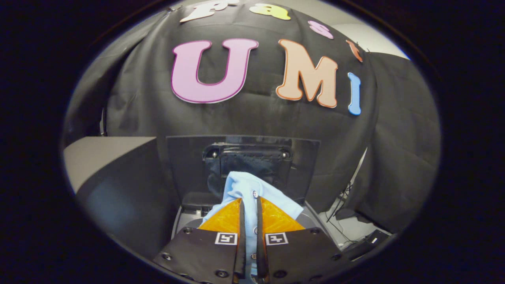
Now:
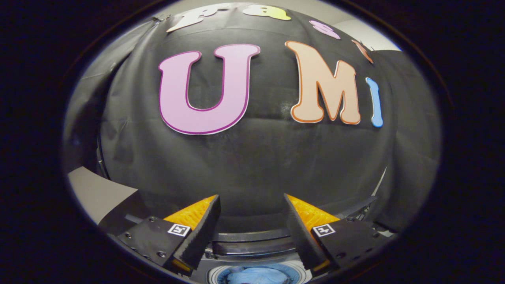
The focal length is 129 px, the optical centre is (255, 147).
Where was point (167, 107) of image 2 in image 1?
[178, 81]
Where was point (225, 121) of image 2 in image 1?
[225, 93]
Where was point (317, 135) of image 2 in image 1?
[296, 110]
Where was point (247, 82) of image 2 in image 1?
[245, 67]
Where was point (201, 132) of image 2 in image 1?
[205, 101]
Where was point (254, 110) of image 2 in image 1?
[248, 87]
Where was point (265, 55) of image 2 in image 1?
[262, 49]
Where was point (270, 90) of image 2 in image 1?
[262, 74]
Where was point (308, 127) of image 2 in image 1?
[289, 104]
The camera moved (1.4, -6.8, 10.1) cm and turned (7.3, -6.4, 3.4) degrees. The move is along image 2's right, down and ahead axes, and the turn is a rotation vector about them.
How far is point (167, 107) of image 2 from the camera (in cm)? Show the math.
In image 1: (178, 81)
Lens distortion: too large to triangulate
Depth ≈ 29.1 cm
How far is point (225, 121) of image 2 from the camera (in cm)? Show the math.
In image 1: (225, 93)
Lens distortion: too large to triangulate
Depth ≈ 31.2 cm
